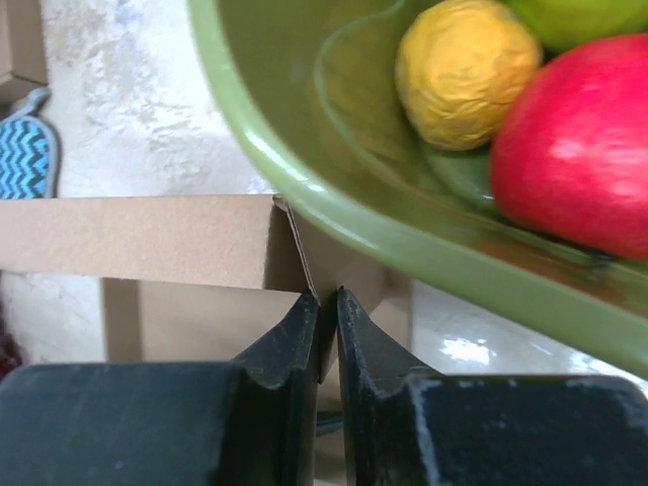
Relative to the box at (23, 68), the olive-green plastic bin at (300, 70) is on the right in the image.
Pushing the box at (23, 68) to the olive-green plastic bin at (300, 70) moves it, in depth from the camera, closer
